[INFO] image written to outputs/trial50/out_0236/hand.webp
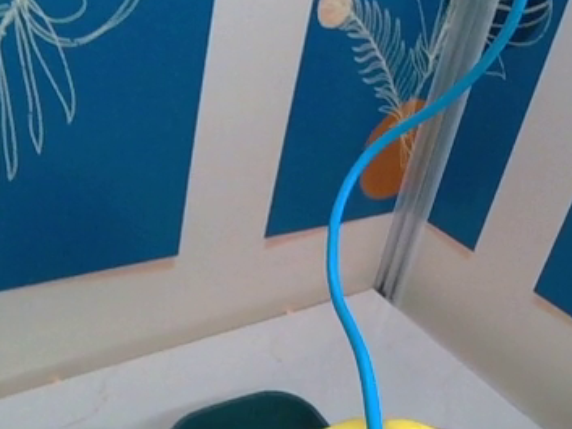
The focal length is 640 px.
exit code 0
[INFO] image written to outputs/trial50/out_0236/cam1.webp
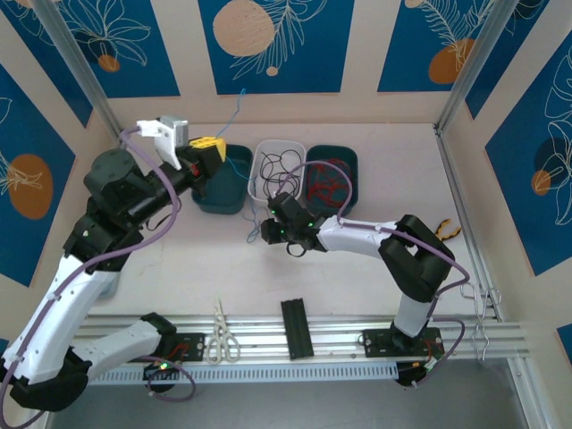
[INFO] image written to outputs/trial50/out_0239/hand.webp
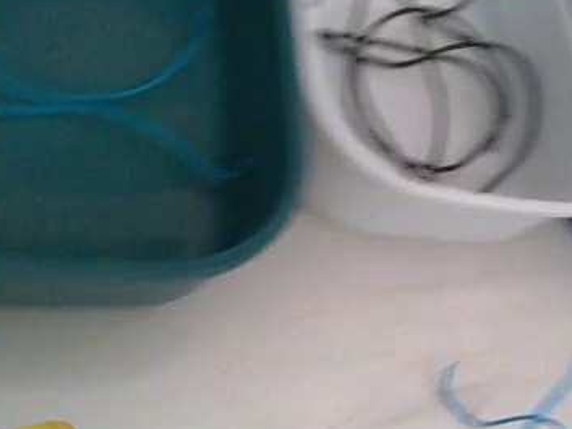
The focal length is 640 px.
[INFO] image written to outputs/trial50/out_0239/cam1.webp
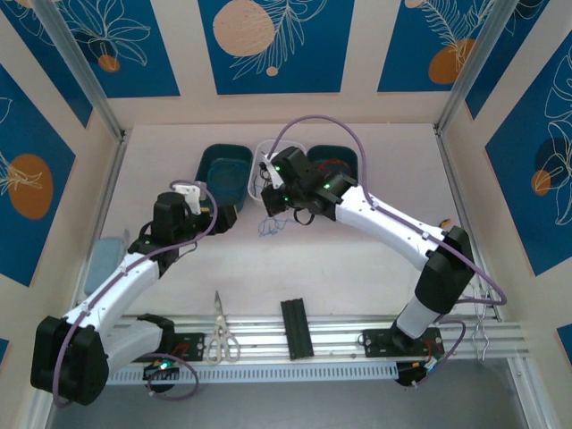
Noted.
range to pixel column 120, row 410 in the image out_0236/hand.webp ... 721 millimetres
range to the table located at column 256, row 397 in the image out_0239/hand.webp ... 246 millimetres
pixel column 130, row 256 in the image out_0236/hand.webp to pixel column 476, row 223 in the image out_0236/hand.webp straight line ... 493 millimetres
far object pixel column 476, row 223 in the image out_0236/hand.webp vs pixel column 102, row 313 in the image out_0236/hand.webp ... Pixel column 476, row 223 in the image out_0236/hand.webp
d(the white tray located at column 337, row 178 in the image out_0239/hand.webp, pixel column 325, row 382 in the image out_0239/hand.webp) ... 82 millimetres
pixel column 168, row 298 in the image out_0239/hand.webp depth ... 234 millimetres
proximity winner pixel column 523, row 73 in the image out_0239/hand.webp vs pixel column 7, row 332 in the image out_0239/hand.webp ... Pixel column 7, row 332 in the image out_0239/hand.webp
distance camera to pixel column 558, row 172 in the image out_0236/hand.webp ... 811 millimetres
